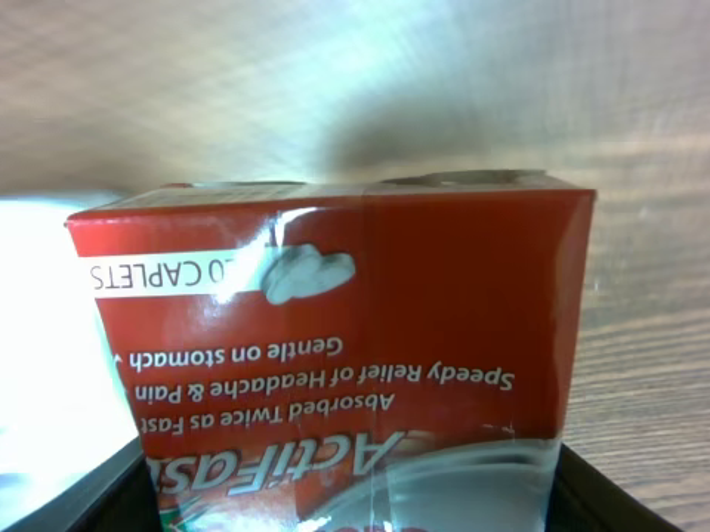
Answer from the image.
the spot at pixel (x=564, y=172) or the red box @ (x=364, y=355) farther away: The spot at pixel (x=564, y=172).
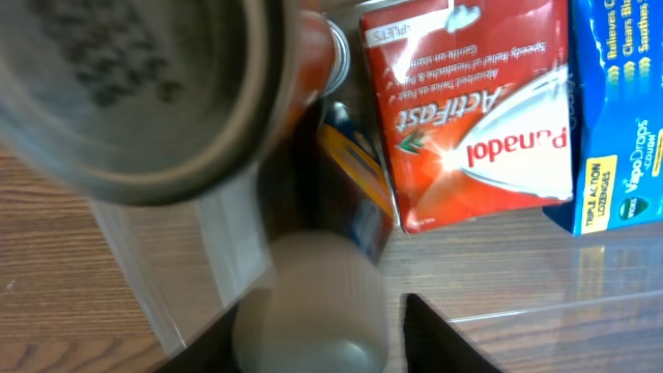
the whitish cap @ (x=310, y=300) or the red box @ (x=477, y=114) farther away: The red box.
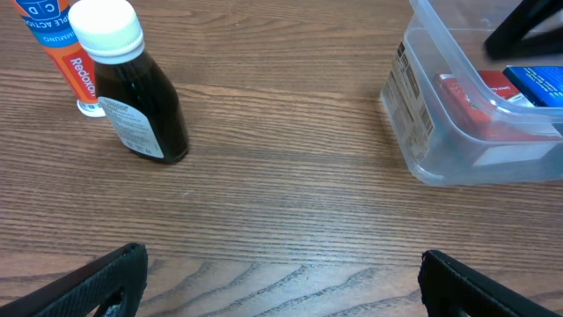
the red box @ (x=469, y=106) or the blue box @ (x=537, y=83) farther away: The blue box.
